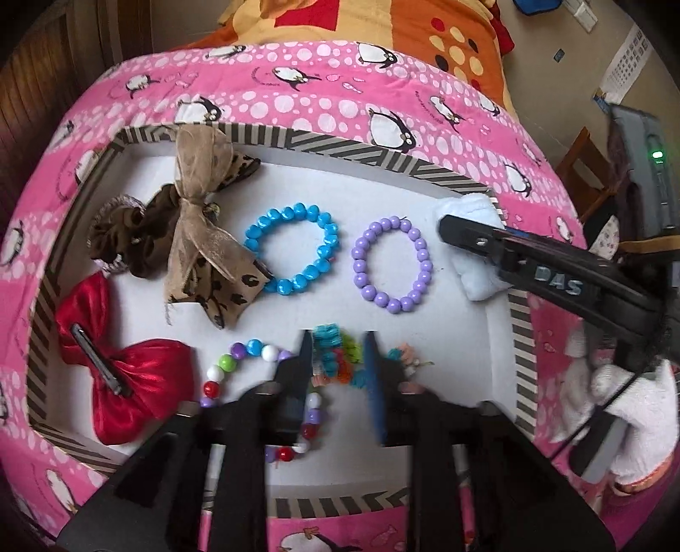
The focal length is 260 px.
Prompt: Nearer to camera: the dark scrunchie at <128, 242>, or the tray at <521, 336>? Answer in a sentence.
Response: Of the dark scrunchie at <128, 242> and the tray at <521, 336>, the shallower in depth is the dark scrunchie.

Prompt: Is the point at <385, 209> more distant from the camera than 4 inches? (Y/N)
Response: Y

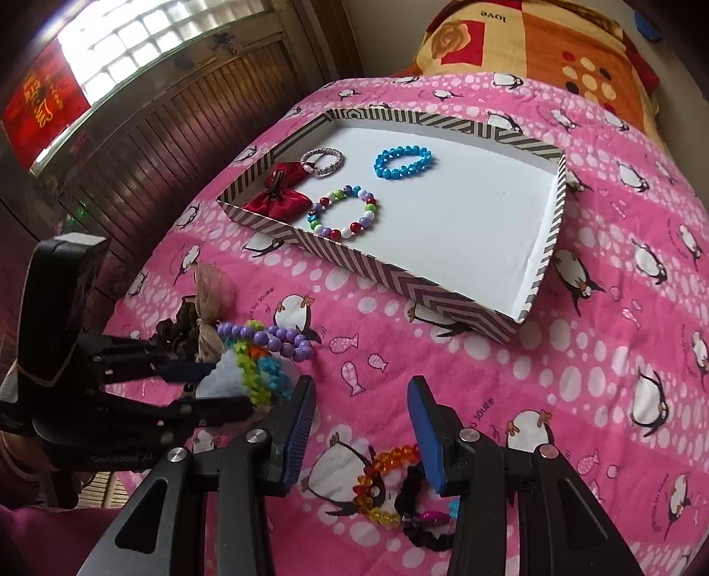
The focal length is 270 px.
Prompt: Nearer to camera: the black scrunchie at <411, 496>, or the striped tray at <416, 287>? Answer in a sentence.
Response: Of the black scrunchie at <411, 496> and the striped tray at <416, 287>, the shallower in depth is the black scrunchie.

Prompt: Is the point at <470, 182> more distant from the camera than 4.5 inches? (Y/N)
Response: Y

